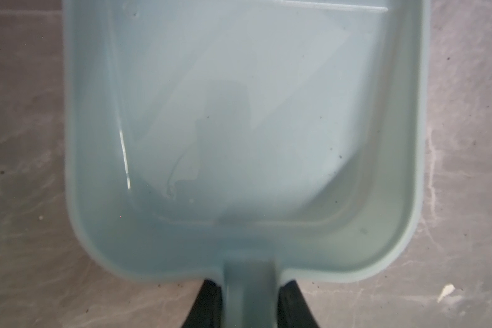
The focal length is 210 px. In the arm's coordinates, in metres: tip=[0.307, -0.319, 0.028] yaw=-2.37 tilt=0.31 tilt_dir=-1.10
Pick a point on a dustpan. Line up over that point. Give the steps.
Dustpan: at (242, 106)
Where the gripper would land: (245, 243)
Error right in the image ≈ -0.001 m
Error up in the image ≈ 0.065 m
Image right, in the arm's axes = (cos(yaw), sin(yaw)) = (cos(-2.37), sin(-2.37)) = (-0.717, -0.697)
Image up, in the arm's axes = (-sin(yaw), cos(yaw)) = (0.697, -0.717)
Move = error right * image right + error up * image up = -0.001 * (-0.717, -0.697) + 0.065 * (0.697, -0.717) = (0.046, -0.046) m
New position = tip + move = (0.307, -0.319) + (0.046, -0.046) = (0.353, -0.365) m
Distance to move = sqrt(0.046^2 + (-0.046)^2) = 0.065 m
Already lined up (within 0.02 m)? 0.065 >= 0.02, so no
